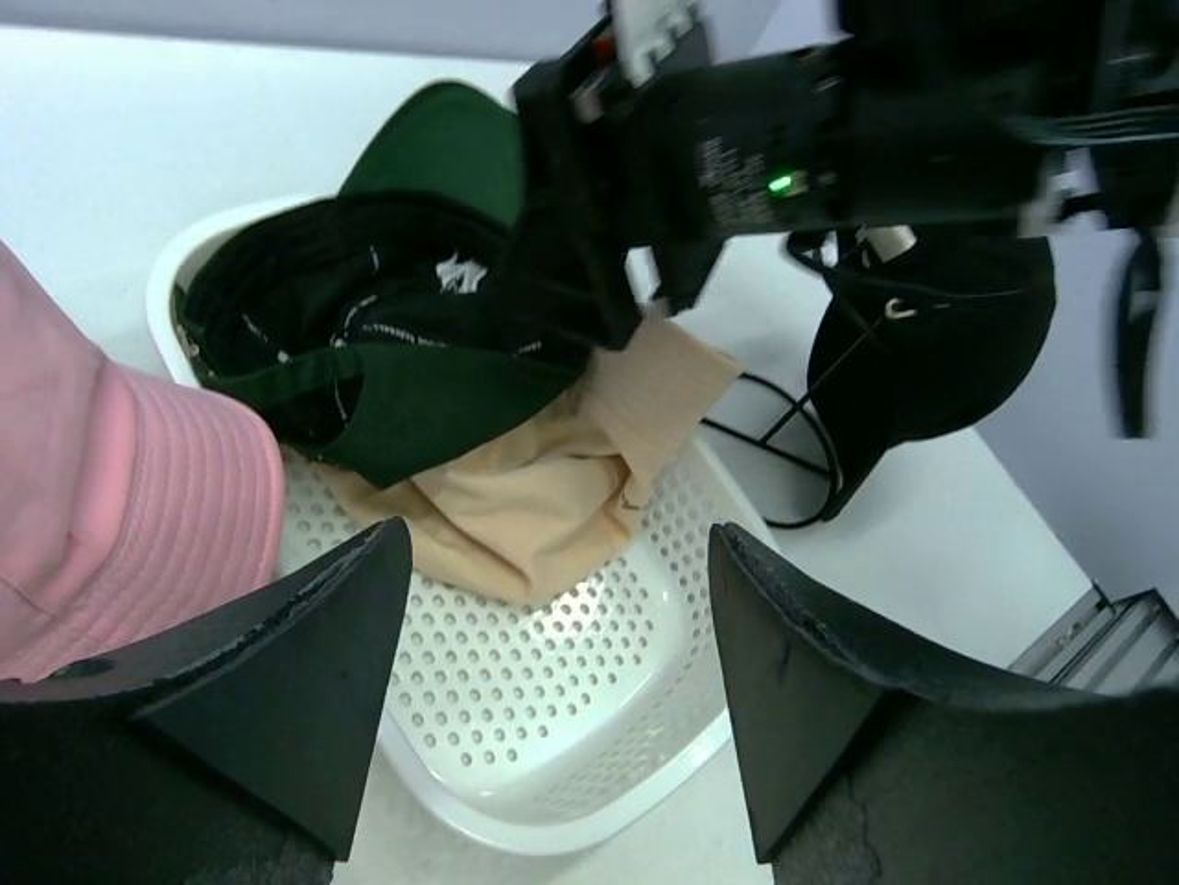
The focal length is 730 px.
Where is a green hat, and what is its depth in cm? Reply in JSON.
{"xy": [350, 314], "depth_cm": 39.2}
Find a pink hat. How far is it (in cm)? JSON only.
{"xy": [140, 480], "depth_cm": 22.3}
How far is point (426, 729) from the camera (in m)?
0.360
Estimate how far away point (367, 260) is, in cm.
41.0
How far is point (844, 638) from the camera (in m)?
0.086
